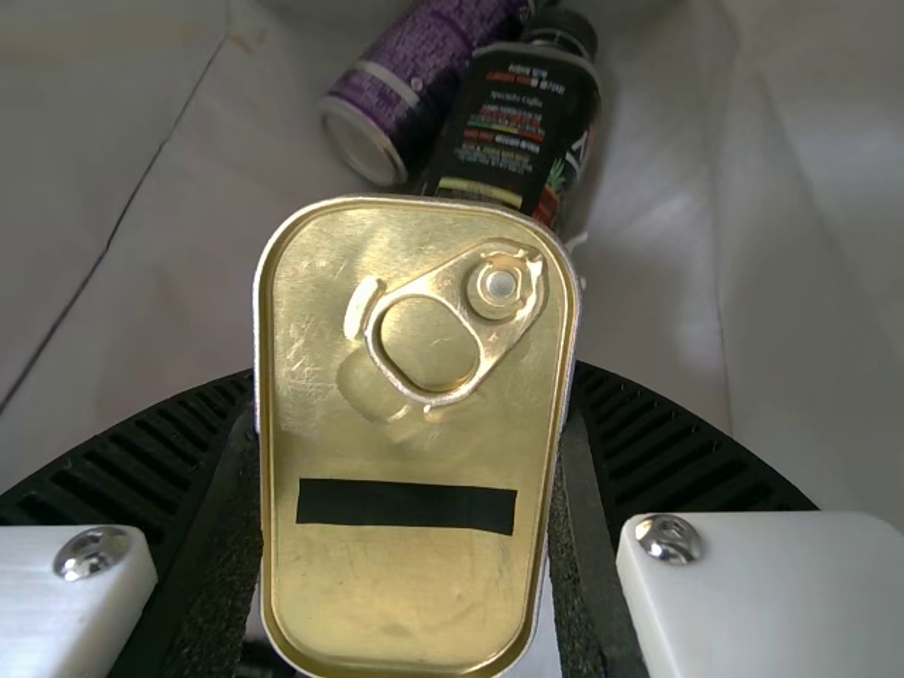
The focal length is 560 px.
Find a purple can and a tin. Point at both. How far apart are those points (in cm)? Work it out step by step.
Purple can: pixel (417, 78), depth ~ 25.9 cm
Tin: pixel (410, 579), depth ~ 10.1 cm
Difference in the image plane ~ 16.6 cm
Depth difference = 25.9 - 10.1 = 15.8 cm
Total distance = sqrt(difference in the image plane**2 + depth difference**2) = sqrt(16.6**2 + 15.8**2) = 22.9 cm
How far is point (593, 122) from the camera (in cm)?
25.2
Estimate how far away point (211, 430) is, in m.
0.09
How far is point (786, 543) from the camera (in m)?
0.06
